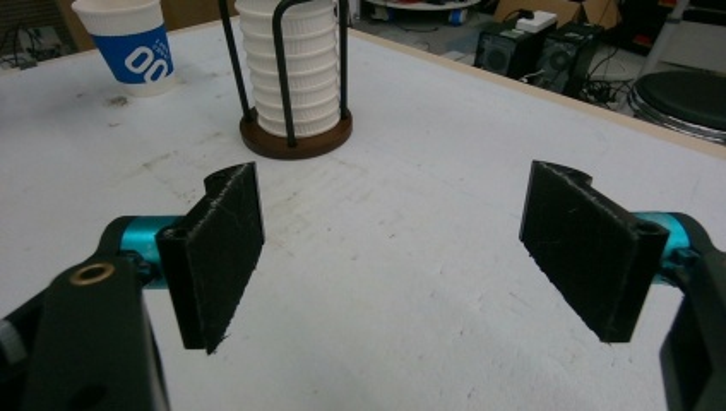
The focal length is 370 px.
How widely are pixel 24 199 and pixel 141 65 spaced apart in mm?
181

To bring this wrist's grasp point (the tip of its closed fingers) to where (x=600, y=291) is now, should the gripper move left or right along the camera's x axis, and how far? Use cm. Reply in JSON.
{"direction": "right", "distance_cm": 4.1}

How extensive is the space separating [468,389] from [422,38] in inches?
103.11

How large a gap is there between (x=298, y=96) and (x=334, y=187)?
0.081 m

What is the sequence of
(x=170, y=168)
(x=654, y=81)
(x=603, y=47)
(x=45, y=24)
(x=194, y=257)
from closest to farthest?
(x=194, y=257), (x=170, y=168), (x=654, y=81), (x=45, y=24), (x=603, y=47)

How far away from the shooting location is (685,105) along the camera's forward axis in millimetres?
872

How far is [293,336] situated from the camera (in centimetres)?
20.2

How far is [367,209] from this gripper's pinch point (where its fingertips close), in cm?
16.6

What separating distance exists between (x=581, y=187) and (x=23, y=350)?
0.376 ft

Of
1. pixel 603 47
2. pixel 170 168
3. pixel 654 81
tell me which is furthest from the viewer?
pixel 603 47

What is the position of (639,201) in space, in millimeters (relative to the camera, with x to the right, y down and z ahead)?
(215, -3, 288)

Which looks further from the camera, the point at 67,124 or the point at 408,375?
the point at 67,124

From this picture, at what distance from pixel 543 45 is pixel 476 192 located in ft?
5.126

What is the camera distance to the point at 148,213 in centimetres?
27.4

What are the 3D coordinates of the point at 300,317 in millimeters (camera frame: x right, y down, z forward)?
(-35, 64, 211)

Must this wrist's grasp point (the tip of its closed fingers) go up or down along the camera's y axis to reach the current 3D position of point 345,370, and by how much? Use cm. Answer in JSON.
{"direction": "down", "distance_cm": 7.8}

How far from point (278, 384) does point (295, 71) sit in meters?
0.222

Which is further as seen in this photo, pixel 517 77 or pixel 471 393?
pixel 517 77

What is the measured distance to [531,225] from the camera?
0.105 metres

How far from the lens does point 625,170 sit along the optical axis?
1.042 ft

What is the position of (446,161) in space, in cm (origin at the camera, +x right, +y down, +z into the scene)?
(7.2, -3.7, 32.4)

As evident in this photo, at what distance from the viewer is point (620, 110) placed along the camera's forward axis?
5.037 ft

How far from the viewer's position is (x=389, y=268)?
0.780ft

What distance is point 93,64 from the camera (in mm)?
484

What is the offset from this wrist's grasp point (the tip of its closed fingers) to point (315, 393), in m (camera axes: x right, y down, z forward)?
(-0.032, 0.085, 0.068)

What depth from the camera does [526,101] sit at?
0.412m
